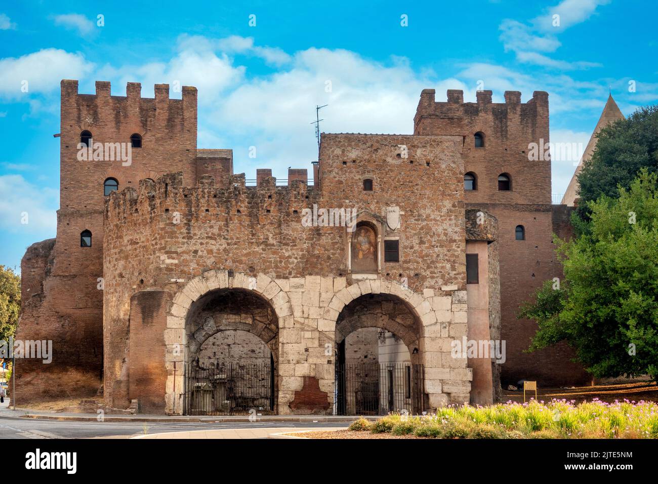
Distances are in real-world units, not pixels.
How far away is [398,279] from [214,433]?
41.8ft

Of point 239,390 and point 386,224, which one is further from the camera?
point 239,390

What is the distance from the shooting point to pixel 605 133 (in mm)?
41906

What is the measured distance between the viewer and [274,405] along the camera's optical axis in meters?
28.5

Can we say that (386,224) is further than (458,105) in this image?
No

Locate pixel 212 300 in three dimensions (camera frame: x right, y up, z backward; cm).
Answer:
(-430, -215, -2916)

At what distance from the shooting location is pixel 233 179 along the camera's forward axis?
93.0ft

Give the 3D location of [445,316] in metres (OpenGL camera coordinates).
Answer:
(4.15, -2.67, -28.27)

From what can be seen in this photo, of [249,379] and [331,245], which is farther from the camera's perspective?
[249,379]

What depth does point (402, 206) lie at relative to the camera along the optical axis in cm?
2878

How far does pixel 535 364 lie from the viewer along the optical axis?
4138 cm

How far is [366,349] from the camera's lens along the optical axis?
1599 inches

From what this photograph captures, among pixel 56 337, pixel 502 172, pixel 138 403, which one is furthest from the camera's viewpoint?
pixel 502 172

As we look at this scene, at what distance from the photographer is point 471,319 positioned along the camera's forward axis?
28.8 meters

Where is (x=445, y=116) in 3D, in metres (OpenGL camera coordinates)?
(5.80, 6.23, -39.38)

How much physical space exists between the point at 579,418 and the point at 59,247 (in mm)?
28598

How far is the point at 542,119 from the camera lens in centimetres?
4397

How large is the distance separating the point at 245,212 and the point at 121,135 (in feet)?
44.9

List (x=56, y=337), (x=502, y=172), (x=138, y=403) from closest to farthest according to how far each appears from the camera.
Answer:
(x=138, y=403), (x=56, y=337), (x=502, y=172)

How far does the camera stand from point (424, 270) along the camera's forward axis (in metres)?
28.5

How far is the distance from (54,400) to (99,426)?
15.4 m

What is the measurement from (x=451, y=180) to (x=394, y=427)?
14.9 metres

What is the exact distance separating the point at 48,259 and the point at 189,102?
406 inches
